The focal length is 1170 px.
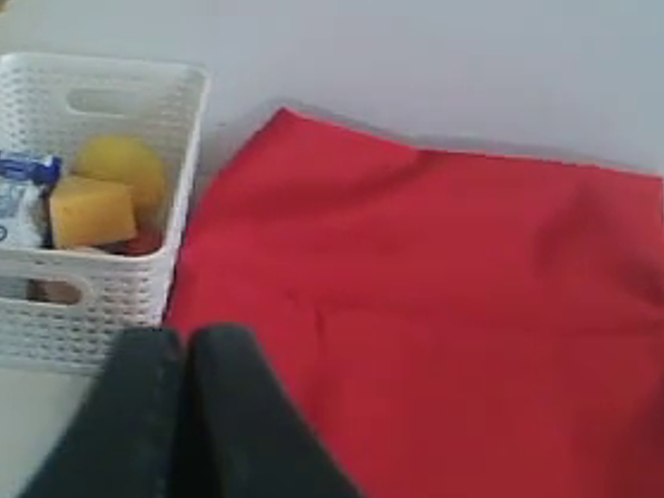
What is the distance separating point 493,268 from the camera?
720 mm

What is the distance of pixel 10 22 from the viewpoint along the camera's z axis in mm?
759

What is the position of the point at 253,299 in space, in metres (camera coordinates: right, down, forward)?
(-0.045, 0.029, 0.680)

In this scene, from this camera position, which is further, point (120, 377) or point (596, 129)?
point (596, 129)

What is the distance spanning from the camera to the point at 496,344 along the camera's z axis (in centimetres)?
68.1

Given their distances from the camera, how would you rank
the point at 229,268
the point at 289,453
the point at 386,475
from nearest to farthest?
the point at 289,453 < the point at 386,475 < the point at 229,268

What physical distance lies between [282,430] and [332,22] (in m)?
0.66

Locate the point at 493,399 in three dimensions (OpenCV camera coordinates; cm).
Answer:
(8.3, 7.6, 64.9)

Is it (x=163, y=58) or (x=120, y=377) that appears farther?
(x=163, y=58)

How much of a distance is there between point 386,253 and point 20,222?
0.22 meters

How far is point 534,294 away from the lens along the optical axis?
2.331ft

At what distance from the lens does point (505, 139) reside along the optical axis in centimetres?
78.2

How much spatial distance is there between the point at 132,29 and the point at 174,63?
1.43 inches

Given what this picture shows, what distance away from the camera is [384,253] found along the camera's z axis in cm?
71.7

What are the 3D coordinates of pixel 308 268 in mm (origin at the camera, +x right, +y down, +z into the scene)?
(-14, 11, 705)

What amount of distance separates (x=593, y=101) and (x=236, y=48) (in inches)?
8.90

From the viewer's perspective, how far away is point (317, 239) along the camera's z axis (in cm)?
71.7

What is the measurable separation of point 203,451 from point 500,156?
0.69 metres

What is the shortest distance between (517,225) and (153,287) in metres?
0.24

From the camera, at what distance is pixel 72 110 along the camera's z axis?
30.65 inches

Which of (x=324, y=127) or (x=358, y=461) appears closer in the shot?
(x=358, y=461)

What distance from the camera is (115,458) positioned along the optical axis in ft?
0.30

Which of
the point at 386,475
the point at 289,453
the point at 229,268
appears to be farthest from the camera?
the point at 229,268
